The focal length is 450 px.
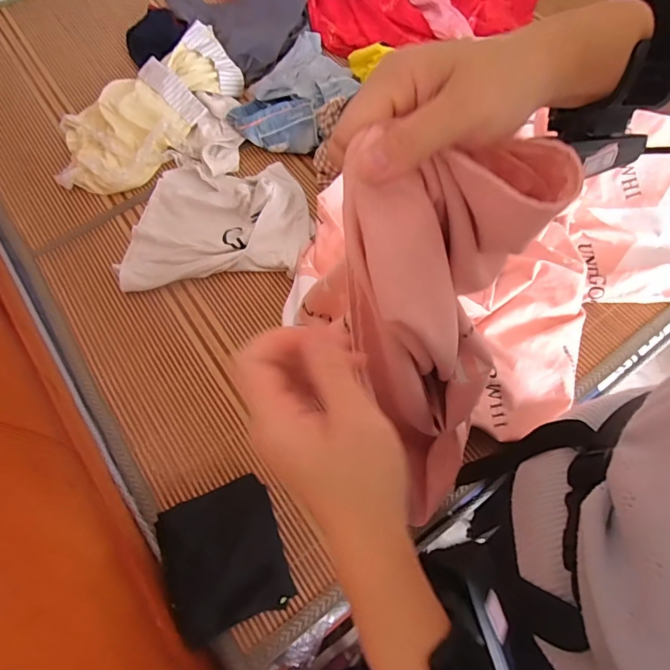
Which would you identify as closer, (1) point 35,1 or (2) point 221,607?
(2) point 221,607

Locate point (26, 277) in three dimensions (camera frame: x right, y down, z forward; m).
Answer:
(-0.630, -0.117, 0.909)

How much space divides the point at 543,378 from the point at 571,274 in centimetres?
21.6

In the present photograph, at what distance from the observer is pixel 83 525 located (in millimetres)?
533

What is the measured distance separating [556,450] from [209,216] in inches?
32.05

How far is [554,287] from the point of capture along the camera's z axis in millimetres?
792

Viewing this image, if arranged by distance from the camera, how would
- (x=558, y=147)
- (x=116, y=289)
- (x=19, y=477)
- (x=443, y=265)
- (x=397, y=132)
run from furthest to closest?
1. (x=116, y=289)
2. (x=19, y=477)
3. (x=443, y=265)
4. (x=558, y=147)
5. (x=397, y=132)

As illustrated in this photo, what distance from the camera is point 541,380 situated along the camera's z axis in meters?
0.723

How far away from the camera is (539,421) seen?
2.369 ft

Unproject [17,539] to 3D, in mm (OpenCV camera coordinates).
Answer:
(-299, 193, 420)

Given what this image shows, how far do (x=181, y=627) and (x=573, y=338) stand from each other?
2.424 feet

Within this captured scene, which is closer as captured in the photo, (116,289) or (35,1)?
(116,289)

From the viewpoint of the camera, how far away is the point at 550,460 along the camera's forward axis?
0.380 m

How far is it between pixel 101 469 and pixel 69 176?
69.5cm

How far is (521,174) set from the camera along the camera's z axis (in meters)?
0.241

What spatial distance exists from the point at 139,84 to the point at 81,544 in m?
1.029

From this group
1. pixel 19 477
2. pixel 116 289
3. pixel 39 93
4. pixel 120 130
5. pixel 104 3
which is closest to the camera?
pixel 19 477

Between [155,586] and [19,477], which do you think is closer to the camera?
[19,477]

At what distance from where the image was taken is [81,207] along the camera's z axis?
999mm

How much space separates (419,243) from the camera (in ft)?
0.825

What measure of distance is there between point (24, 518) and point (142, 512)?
0.272 metres

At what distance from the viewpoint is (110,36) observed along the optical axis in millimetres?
1265

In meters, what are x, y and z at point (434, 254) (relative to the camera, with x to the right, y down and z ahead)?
(0.059, -0.048, 0.264)
